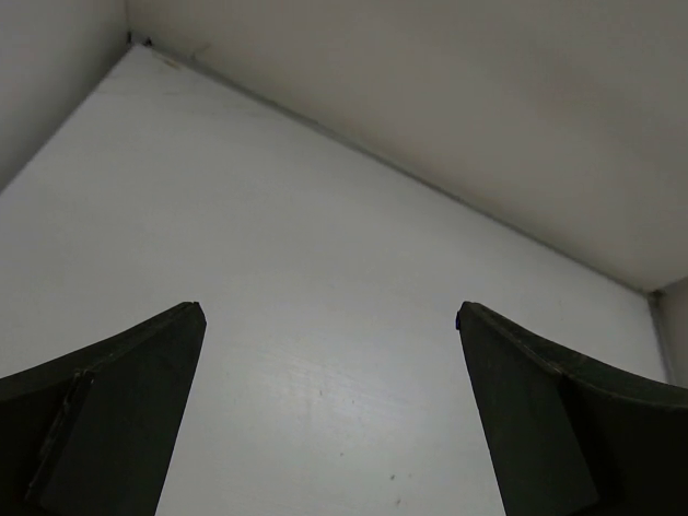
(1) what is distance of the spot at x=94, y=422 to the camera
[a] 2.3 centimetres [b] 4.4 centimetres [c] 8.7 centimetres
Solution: c
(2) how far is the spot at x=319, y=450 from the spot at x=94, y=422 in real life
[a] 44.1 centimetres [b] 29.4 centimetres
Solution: a
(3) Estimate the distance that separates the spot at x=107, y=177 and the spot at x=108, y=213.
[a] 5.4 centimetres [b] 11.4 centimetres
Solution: a
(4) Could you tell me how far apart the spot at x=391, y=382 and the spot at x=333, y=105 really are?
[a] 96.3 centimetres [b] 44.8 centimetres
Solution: b
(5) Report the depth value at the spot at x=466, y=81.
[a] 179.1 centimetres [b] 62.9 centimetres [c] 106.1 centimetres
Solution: b
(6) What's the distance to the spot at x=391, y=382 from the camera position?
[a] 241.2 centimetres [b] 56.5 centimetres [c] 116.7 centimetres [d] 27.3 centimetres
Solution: b
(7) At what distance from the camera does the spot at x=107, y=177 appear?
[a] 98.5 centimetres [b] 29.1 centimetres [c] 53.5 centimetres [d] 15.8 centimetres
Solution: c
